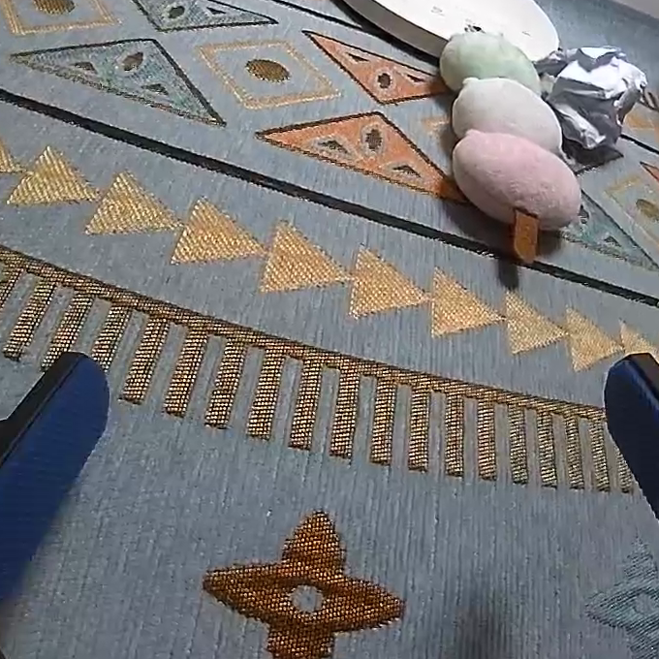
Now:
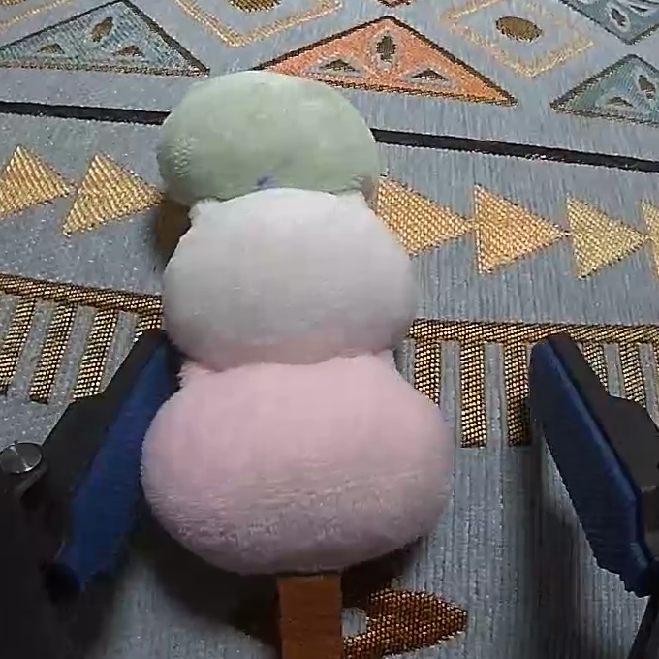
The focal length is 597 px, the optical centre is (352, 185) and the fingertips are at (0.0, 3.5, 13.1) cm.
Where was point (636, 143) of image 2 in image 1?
[567, 258]
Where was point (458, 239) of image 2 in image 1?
[417, 307]
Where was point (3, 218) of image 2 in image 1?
[30, 206]
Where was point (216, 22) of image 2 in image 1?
[234, 82]
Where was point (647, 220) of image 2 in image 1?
[569, 320]
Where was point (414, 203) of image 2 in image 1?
[385, 272]
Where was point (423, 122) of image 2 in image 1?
[398, 208]
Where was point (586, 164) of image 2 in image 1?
[525, 267]
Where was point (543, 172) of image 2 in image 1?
[489, 267]
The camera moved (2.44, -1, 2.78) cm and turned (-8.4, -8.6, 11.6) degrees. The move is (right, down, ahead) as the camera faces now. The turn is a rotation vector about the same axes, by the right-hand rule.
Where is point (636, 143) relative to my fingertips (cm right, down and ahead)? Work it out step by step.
In image 1: (567, 258)
Lens distortion: too large to triangulate
Estimated depth ≈ 18.2 cm
Right of the camera ≈ 9.4 cm
Down from the camera ≈ -1.4 cm
From the fingertips = (right, down, depth) - fingertips = (9.4, -1.4, 18.2) - (0.0, 3.5, 13.1) = (9.4, -4.9, 5.1) cm
Between the fingers? no
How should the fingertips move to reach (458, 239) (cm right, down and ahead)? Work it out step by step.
In image 1: (417, 307)
Lens distortion: small
With the camera's turn undone = (417, 307) rotated by (8.4, 8.6, -11.6) degrees = (522, 196)
Shift in x = 522 - 458 = 64 px
Pixels from centre = 522 - 352 = 170 px
Depth = (focal length * move right - pixels from centre * move ahead) / shift = (597 * 2.44 - 170 * 2.78) / 64 = (1456.68 - 472.6) / 64 = 984.08 / 64 = 15.4 cm
Right of the camera = (x - centre x) * depth / focal length = (458 - 352) * 15.4 / 597 = 2.7 cm
Down from the camera = (y - centre y) * depth / focal length = (239 - 185) * 15.4 / 597 = 1.4 cm
From the fingertips = (right, down, depth) - fingertips = (2.7, 1.4, 15.4) - (0.0, 3.5, 13.1) = (2.7, -2.1, 2.3) cm
Between the fingers? no
